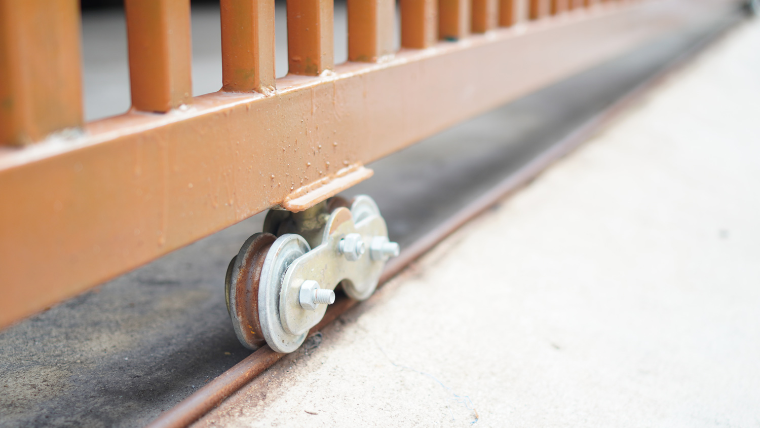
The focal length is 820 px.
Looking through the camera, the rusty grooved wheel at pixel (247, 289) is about 49.3cm away.
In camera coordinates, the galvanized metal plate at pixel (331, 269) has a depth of 53.4cm.
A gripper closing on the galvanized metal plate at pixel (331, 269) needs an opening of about 4.7cm.
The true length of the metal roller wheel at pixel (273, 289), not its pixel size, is 6.9cm.
